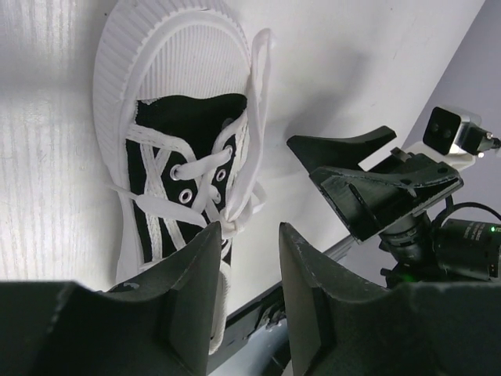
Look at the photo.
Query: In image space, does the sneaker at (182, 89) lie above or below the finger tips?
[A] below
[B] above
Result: B
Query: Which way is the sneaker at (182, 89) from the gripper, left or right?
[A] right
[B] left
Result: B
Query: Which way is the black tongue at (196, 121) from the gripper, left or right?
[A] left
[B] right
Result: A
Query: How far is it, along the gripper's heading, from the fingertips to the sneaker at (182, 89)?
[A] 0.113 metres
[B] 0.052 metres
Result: B
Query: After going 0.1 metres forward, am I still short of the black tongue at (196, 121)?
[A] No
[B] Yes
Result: A
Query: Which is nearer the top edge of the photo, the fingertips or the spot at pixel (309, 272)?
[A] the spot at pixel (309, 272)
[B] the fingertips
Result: B
